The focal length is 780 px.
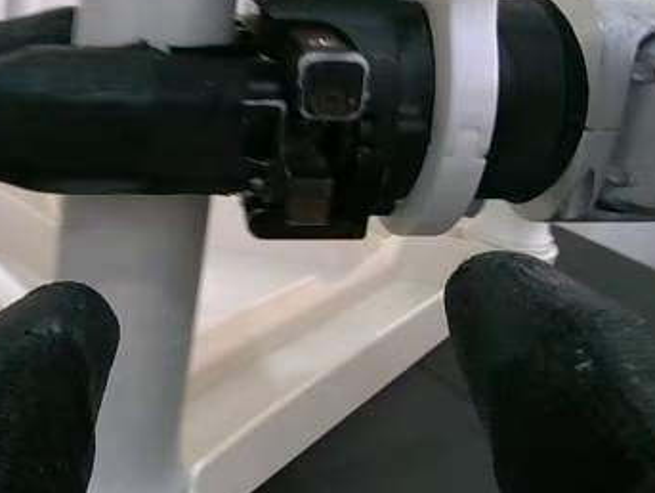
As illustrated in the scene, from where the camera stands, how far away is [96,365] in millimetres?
90

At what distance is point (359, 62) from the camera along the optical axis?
0.133 metres

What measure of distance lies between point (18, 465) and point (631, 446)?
0.169ft

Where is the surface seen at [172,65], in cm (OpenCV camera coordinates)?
(-2.6, -3.1, 12.9)

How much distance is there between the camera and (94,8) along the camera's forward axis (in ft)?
0.455

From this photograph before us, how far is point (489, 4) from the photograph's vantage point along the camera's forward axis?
142 millimetres

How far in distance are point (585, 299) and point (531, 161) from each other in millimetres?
84

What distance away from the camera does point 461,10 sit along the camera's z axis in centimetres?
14.0

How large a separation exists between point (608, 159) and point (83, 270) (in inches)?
4.39

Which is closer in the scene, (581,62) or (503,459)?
(503,459)

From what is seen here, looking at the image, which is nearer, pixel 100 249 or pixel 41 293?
pixel 41 293

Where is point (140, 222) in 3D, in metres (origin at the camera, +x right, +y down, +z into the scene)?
(-0.036, -0.005, 0.149)

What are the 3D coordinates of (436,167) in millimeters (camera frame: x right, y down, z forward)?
(20, -15, 147)

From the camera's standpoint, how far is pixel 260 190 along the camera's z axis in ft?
0.462

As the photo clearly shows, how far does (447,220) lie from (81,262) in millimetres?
73

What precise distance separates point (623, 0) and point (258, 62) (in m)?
0.080

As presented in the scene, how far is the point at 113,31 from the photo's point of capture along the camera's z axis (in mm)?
138

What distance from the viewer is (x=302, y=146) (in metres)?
0.138

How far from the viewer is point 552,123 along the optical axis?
0.162 meters

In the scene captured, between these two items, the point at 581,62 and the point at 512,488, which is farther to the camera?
the point at 581,62

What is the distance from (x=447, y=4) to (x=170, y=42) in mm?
50
